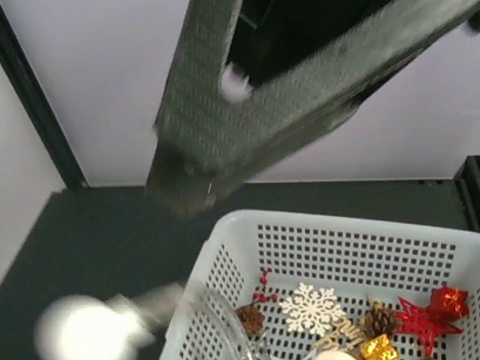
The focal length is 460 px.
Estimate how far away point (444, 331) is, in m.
0.558
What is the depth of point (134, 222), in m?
0.770
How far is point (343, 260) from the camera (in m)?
0.604
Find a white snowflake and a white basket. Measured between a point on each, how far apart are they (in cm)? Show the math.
White snowflake: at (311, 310), depth ≈ 60.7 cm
White basket: at (384, 262), depth ≈ 58.9 cm
Offset in the image plane ≈ 11.1 cm
Depth offset = 60.7 - 58.9 = 1.8 cm
Straight-line distance = √(offset in the image plane² + depth offset²) = √(11.1² + 1.8²) = 11.2 cm
